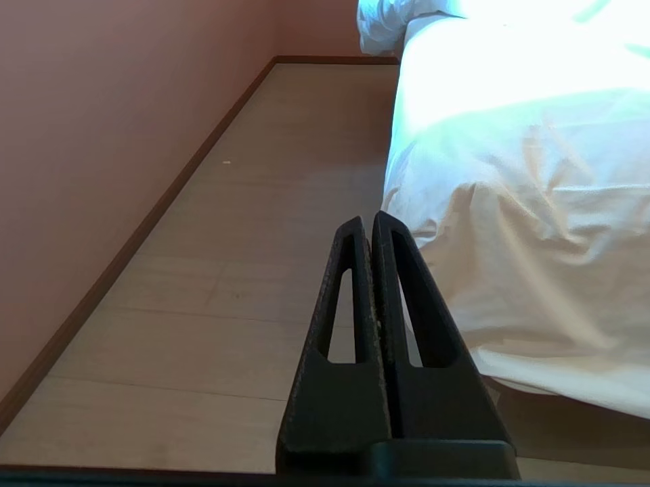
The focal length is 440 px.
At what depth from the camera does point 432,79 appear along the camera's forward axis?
0.596 meters

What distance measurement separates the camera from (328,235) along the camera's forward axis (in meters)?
1.248

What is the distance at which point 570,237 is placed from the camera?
16.51 inches

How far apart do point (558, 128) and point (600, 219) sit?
101mm

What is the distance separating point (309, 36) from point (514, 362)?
8.002ft

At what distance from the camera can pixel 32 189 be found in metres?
0.875

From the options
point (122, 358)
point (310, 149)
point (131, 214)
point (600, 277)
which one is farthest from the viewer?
point (310, 149)

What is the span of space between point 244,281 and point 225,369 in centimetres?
26.4

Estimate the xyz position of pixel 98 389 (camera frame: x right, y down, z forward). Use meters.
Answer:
(-0.450, 0.293, 0.876)

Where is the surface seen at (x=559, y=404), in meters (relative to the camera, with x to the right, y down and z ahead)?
(0.346, 0.237, 0.635)

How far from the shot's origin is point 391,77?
2.286 m

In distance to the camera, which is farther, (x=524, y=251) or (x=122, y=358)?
(x=122, y=358)

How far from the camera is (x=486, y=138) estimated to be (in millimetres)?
437

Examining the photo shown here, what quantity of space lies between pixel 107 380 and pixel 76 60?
27.47 inches

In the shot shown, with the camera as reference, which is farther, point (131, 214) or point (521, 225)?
point (131, 214)

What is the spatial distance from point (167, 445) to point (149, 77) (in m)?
0.991

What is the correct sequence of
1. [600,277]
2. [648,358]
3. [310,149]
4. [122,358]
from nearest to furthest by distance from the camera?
[600,277], [648,358], [122,358], [310,149]

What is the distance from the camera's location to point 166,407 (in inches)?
33.07

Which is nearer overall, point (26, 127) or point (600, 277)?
point (600, 277)

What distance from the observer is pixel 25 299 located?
86.8cm

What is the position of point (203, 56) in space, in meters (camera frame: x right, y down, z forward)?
(-0.437, -0.678, 1.604)

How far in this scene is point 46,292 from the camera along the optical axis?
3.020ft

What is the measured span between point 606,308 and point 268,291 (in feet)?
2.499
